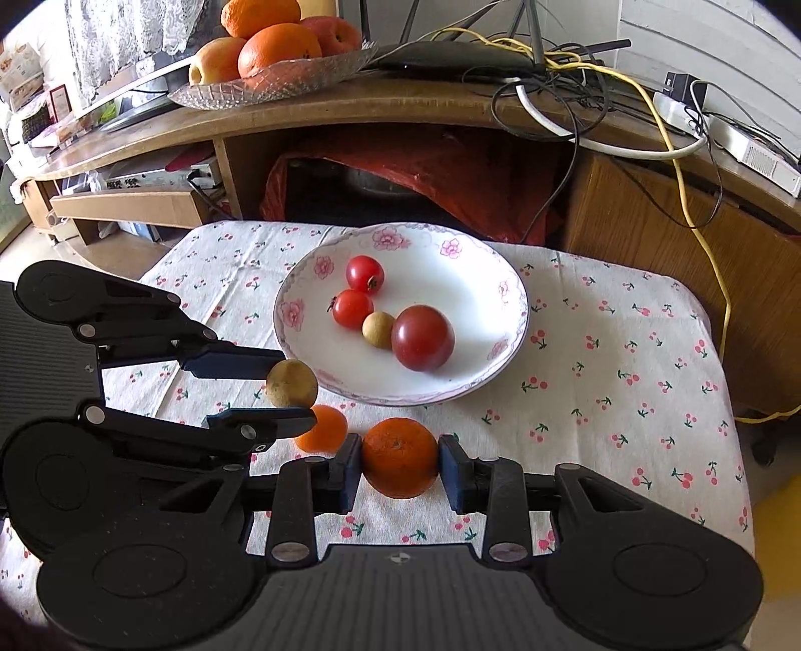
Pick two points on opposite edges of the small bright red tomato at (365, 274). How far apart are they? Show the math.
Real span ≈ 3.2 cm
Edges: (346, 268), (384, 280)
Span in the image = √((384 - 346)² + (280 - 268)²) = 40 px
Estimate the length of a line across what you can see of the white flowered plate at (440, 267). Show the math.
Real span ≈ 17.7 cm
Edges: (274, 314), (527, 314)
Span in the image = 527 - 274 = 253 px
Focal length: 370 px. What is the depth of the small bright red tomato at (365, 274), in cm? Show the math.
Distance from the camera = focal length · real span / span in the image = 370 · 3.2 / 40 = 29.6 cm
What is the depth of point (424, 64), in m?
0.319
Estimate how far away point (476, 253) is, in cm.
29.5
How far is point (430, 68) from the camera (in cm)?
31.9
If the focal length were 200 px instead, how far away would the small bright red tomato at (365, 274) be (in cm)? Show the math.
Distance from the camera = focal length · real span / span in the image = 200 · 3.2 / 40 = 16.0 cm
